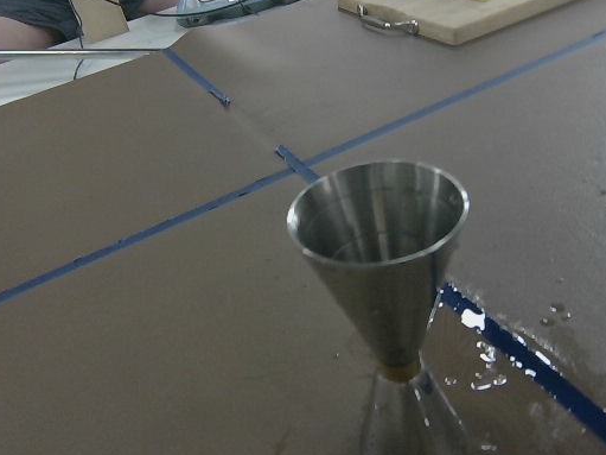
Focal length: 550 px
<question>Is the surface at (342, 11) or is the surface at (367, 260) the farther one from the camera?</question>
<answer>The surface at (342, 11).</answer>
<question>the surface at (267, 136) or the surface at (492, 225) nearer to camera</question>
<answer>The surface at (492, 225).</answer>
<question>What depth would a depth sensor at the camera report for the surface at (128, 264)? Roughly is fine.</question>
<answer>351mm.</answer>
